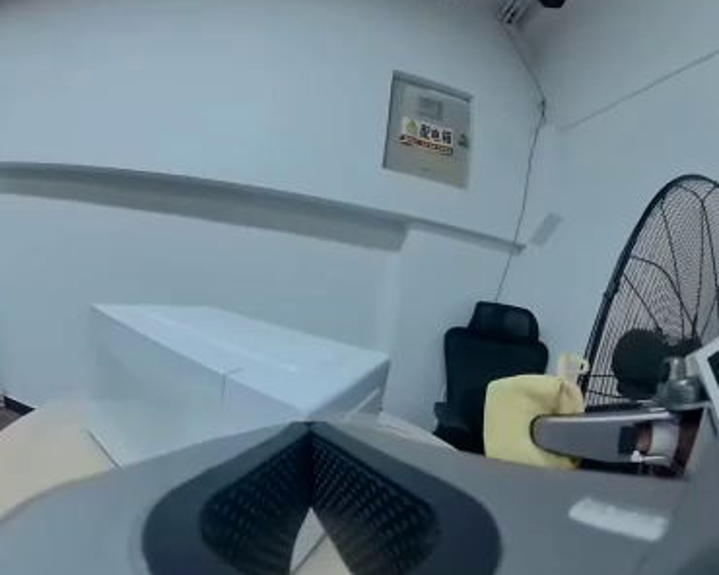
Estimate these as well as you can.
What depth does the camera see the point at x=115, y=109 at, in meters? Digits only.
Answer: 0.979
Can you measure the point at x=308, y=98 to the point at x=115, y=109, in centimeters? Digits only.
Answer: 96.0
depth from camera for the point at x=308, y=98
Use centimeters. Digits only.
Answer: 120.6
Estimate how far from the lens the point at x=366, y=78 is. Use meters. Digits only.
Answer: 1.269
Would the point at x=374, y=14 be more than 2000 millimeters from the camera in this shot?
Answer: No.
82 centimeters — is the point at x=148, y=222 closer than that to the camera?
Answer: No.
